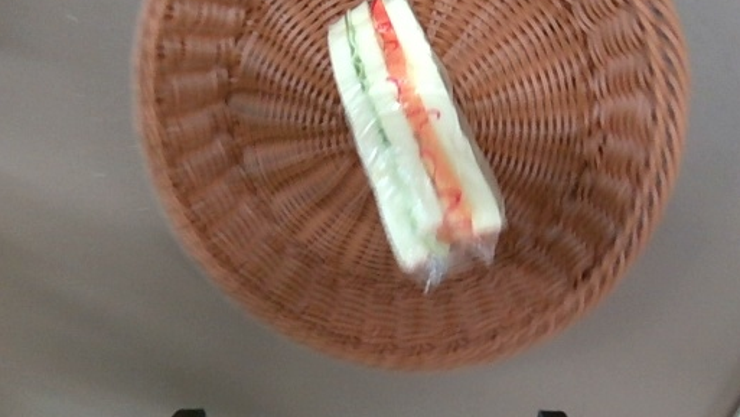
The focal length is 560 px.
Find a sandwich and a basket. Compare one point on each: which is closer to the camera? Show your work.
Sandwich: pixel (410, 132), depth ~ 25.7 cm
Basket: pixel (183, 101), depth ~ 32.1 cm
Depths: 25.7 < 32.1
Closer: sandwich
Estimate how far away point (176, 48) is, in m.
0.303
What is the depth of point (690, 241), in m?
0.358
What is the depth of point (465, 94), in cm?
32.6
